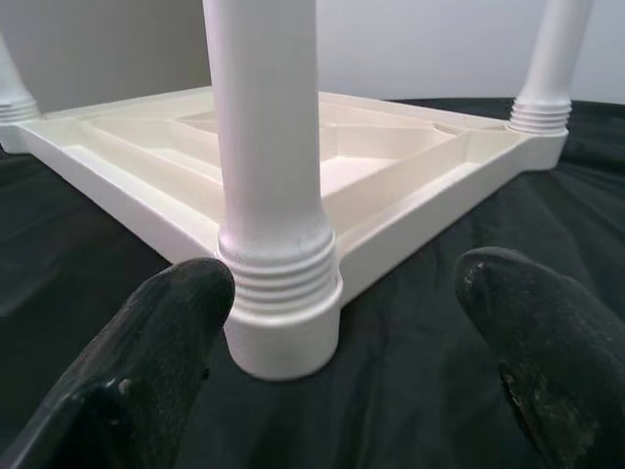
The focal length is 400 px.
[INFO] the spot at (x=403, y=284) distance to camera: 18.7 cm.
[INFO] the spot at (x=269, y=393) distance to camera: 13.6 cm.
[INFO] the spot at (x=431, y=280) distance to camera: 19.0 cm.
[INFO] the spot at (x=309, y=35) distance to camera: 10.3 cm.
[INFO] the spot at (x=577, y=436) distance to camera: 6.0 cm.
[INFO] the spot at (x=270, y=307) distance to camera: 12.3 cm.
